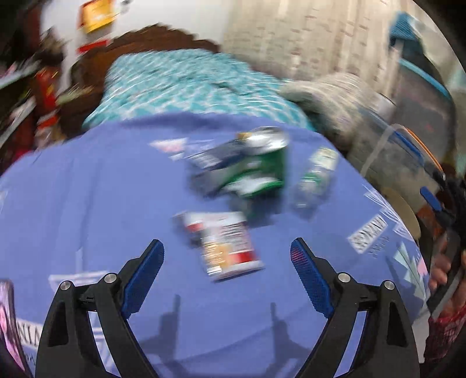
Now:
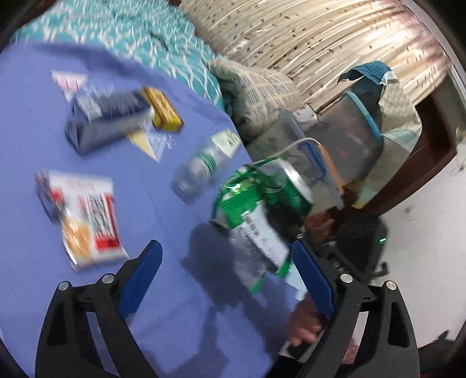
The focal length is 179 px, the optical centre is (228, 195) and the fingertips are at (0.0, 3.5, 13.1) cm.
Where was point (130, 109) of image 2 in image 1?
[237, 154]
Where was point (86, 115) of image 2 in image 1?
[205, 167]
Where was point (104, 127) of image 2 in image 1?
[223, 173]
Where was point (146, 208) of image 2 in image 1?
[272, 227]
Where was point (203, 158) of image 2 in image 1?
[310, 178]
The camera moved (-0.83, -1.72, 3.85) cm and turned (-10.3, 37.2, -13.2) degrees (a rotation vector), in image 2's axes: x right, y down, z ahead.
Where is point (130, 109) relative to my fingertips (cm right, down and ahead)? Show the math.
Same point in image 1: (237, 154)
Lens distortion: too large to triangulate
Estimated depth ≈ 17.4 cm
Right of the camera ≈ -11.9 cm
Down from the camera ≈ -10.3 cm
From the fingertips = (right, down, depth) − fingertips = (-11.9, -10.3, 17.4) − (0.0, 3.5, 13.1) = (-11.9, -13.8, 4.3) cm
Is that point where the fingertips would close? no
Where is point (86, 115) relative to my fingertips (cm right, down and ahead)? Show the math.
Same point in image 1: (205, 167)
Lens distortion: too large to triangulate
Estimated depth ≈ 11.7 cm
Right of the camera ≈ -13.6 cm
Down from the camera ≈ -7.6 cm
From the fingertips = (right, down, depth) − fingertips = (-13.6, -7.6, 11.7) − (0.0, 3.5, 13.1) = (-13.6, -11.1, -1.4) cm
Is that point where the fingertips would close? no
